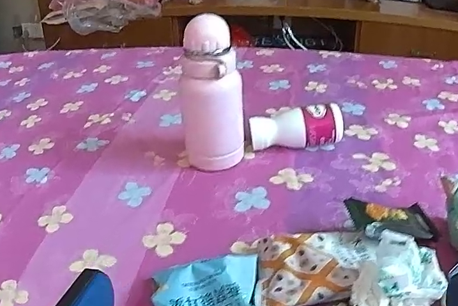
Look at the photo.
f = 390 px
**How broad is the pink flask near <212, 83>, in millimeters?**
64

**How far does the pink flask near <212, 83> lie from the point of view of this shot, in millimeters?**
382

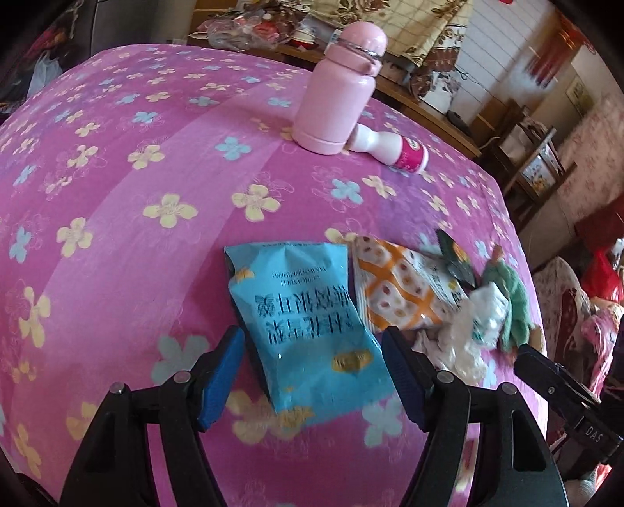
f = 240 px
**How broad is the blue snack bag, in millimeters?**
59

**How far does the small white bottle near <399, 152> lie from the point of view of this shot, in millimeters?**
270

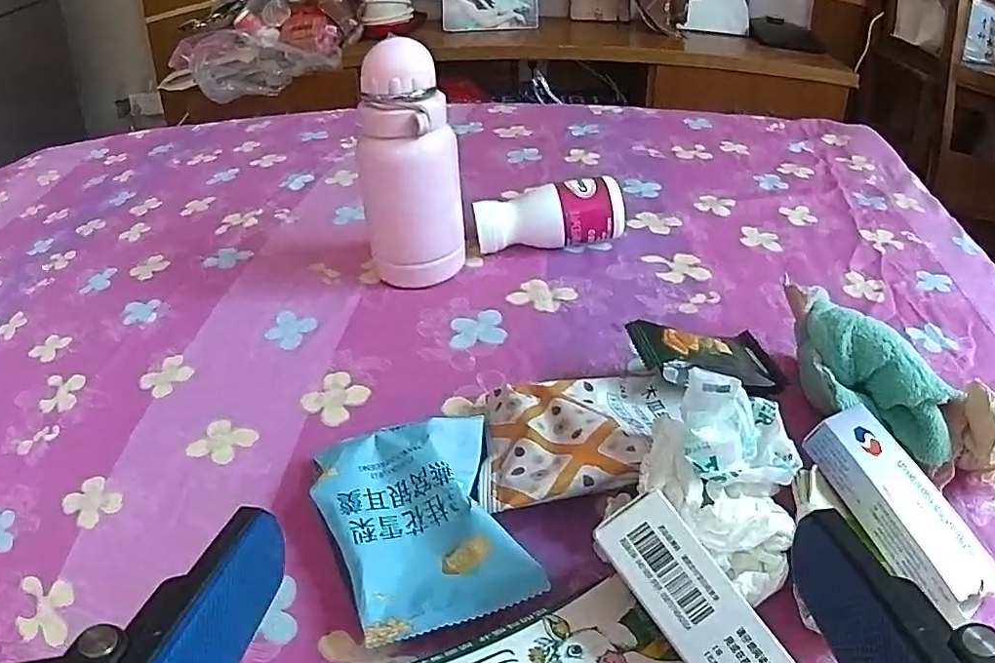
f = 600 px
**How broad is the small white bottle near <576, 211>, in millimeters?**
47

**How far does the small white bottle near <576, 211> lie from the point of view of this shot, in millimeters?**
420

